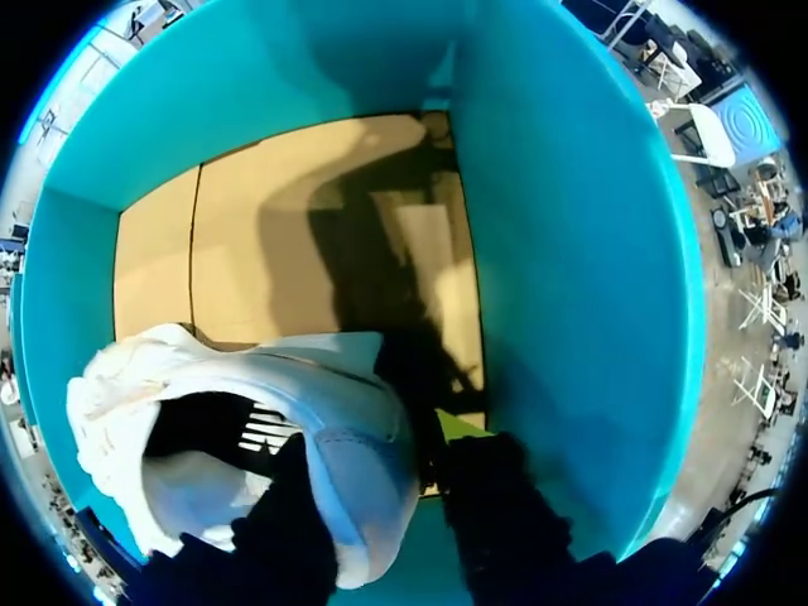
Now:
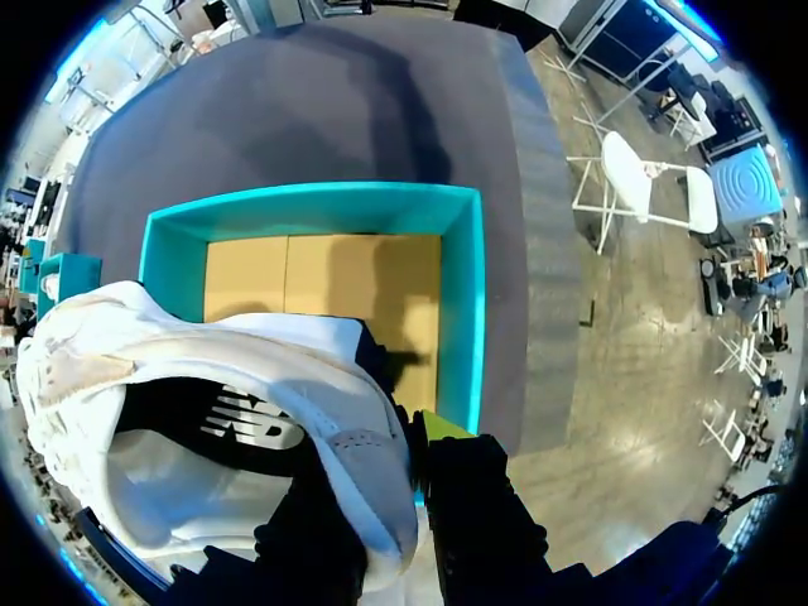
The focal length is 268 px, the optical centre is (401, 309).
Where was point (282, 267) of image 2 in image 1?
[190, 214]
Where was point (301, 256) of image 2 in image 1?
[215, 191]
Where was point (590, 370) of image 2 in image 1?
hidden
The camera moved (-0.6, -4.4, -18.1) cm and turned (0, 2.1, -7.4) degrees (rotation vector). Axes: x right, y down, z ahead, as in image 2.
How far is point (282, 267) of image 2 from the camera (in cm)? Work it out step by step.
Same point in image 1: (190, 214)
Lens distortion: too large to triangulate
Depth by eye ≈ 33.5 cm
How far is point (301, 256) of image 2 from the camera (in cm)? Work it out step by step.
Same point in image 1: (215, 191)
Lens distortion: too large to triangulate
Depth by eye ≈ 33.7 cm
